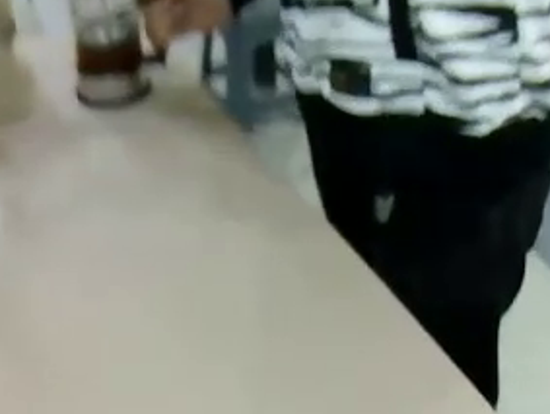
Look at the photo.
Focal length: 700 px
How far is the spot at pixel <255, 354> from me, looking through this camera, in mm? Depth: 560 mm.
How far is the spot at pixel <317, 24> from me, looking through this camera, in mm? Depth: 678 mm.
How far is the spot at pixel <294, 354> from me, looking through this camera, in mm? Depth: 561 mm.
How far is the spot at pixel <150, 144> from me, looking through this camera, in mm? Depth: 807 mm.
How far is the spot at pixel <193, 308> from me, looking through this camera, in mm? Depth: 600 mm.
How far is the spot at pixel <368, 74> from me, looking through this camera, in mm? Depth: 664 mm.
